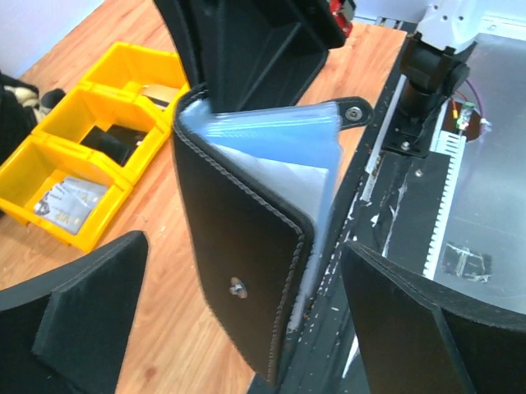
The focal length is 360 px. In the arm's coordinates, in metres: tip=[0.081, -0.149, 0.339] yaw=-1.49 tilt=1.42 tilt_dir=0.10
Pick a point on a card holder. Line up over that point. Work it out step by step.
Card holder: at (257, 158)
Where the gripper would land: (239, 244)
Gap right in the image ≈ 0.009 m
Gap up in the image ≈ 0.024 m
Image right, in the arm's axes = (cos(yaw), sin(yaw)) = (cos(-1.49), sin(-1.49)) = (0.081, -0.997)
Image up, in the arm's axes = (-sin(yaw), cos(yaw)) = (0.997, 0.081)
Move = gap right × image right + gap up × image up = 0.009 × (0.081, -0.997) + 0.024 × (0.997, 0.081) = (0.025, -0.007) m
Goal = tip + move = (0.081, -0.149) + (0.025, -0.007) = (0.106, -0.156) m
Length of the move = √(0.025² + (-0.007)²) = 0.026 m
Already lined up (within 0.02 m)? 0.026 ≥ 0.02, so no
